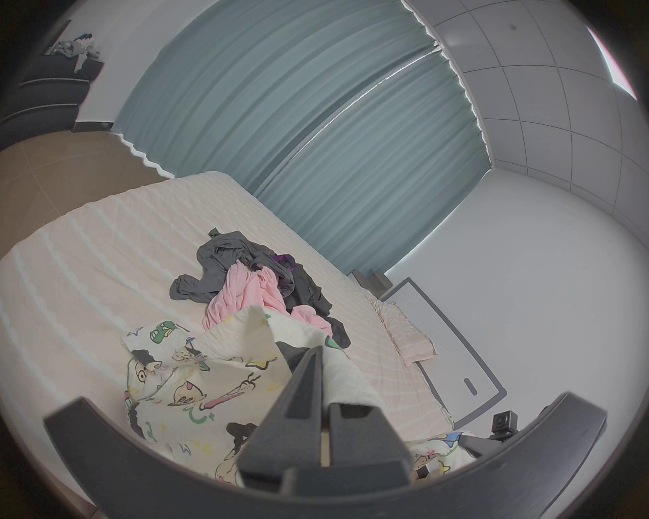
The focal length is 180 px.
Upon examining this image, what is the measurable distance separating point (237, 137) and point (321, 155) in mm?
696

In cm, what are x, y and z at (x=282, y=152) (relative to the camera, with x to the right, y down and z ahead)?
(-33.3, -85.8, 124.7)

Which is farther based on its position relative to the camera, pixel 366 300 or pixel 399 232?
pixel 399 232

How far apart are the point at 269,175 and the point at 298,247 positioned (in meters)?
0.686

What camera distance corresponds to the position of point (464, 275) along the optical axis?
1395mm

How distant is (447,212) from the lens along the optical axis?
1887 mm

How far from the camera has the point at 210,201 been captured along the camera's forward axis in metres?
0.638

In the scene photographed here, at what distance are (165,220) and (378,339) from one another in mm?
1172

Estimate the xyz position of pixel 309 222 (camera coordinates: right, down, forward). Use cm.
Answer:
(-13.7, -34.8, 161.8)

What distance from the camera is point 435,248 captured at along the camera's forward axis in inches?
71.51

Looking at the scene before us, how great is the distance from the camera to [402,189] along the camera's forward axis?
5.322ft

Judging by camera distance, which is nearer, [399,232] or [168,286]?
[168,286]

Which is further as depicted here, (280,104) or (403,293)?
(403,293)

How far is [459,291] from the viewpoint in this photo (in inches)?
53.27

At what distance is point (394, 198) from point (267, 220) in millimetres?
1299

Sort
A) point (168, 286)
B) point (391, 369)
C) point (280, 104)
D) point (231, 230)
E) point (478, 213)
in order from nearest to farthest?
point (168, 286), point (231, 230), point (391, 369), point (280, 104), point (478, 213)

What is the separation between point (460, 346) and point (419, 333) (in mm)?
367

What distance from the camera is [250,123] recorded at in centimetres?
109.2

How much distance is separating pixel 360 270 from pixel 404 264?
0.547 m

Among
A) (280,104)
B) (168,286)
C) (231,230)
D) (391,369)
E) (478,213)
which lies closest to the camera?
(168,286)

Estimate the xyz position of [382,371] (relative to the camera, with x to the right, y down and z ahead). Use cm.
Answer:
(27.5, 52.2, 70.4)

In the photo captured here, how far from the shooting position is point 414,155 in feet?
4.784

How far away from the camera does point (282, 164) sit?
1.271 meters
